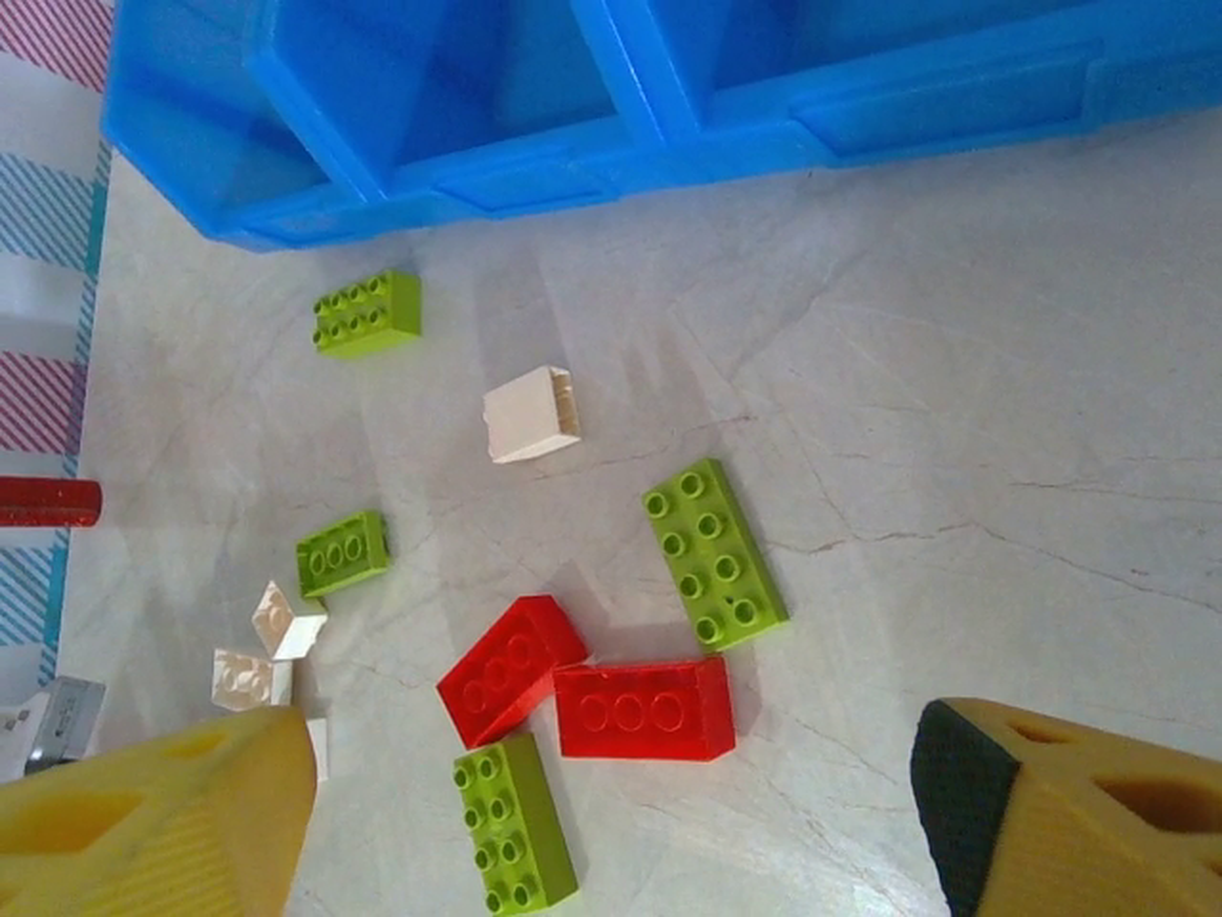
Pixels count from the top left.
- Is the long green brick at (x=728, y=591) closer to the camera than the lime brick at (x=367, y=316)? Answer closer if so, farther if not.
- Closer
- Getting the long green brick at (x=728, y=591) to the lime brick at (x=367, y=316) means moving it which way on screen, right or left?
- Left
- Direction in the image for moving the long green brick at (x=728, y=591) to the lime brick at (x=367, y=316)? Answer up or down.
- Up
- Robot gripper fingers open to 7 centimeters: is the lime brick at (x=367, y=316) too wide to fit between them?
- No
- Horizontal direction for moving the red lego at (x=499, y=682) to the long green brick at (x=728, y=591)? (left/right)
- Right
